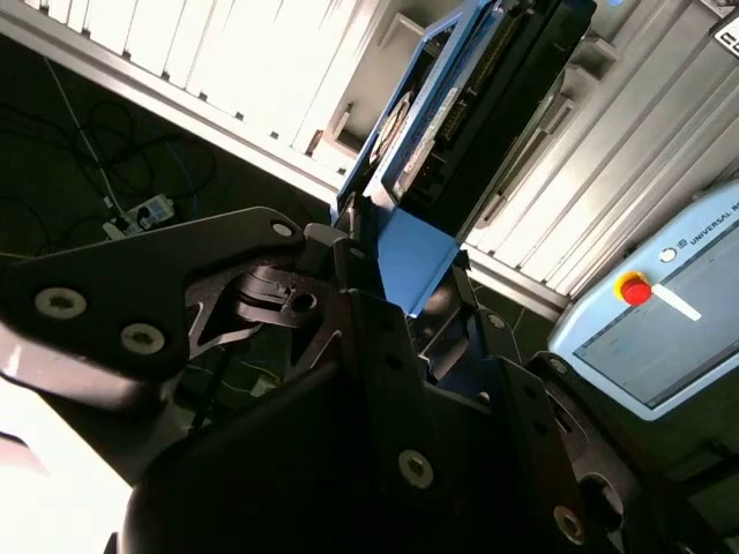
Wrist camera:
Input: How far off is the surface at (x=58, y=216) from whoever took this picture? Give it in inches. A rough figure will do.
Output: approximately 55in
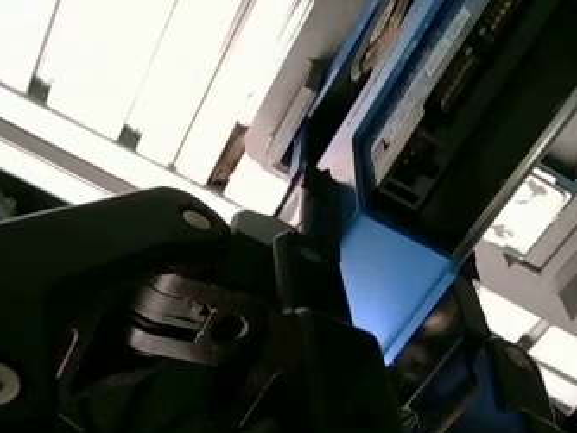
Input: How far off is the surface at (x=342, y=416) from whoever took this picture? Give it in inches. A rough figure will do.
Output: approximately 3in
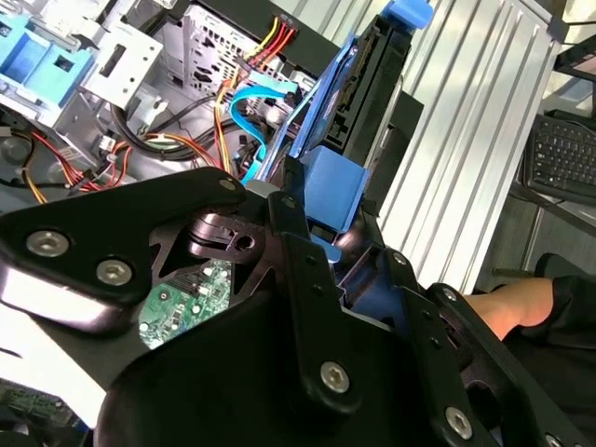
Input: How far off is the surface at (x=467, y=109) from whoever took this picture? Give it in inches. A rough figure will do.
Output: approximately 23in
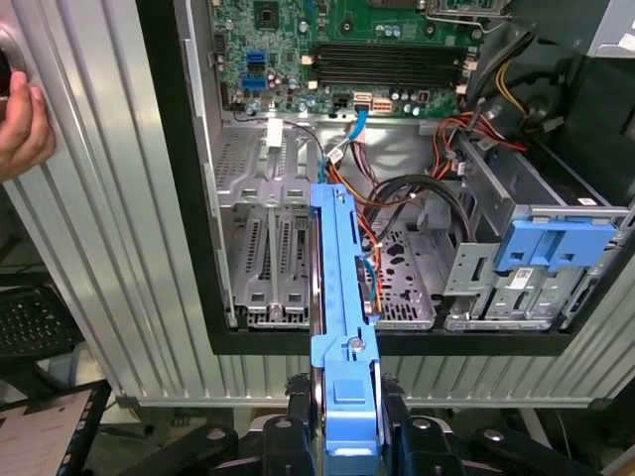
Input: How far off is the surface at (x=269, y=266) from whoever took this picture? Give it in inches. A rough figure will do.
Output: approximately 16in
